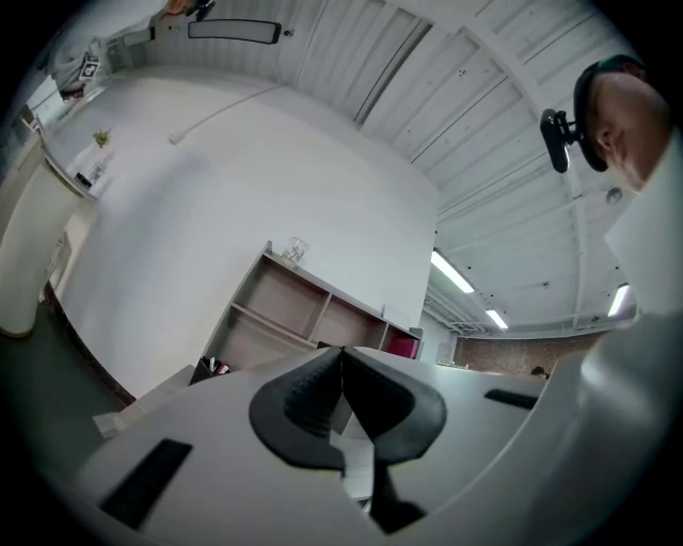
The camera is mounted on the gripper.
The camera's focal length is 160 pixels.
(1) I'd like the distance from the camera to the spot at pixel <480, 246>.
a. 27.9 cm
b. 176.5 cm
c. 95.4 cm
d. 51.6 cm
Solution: b
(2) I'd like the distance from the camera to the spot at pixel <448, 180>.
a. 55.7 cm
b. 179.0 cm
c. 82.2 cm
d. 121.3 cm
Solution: a
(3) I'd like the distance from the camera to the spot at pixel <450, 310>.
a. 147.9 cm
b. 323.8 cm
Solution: b
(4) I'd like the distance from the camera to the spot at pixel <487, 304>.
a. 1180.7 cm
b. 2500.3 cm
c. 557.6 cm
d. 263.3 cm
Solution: d
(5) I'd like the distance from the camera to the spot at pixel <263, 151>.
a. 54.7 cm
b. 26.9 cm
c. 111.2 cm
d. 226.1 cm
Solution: b
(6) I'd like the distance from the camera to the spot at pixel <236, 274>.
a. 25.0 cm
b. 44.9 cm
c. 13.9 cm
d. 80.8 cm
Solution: a
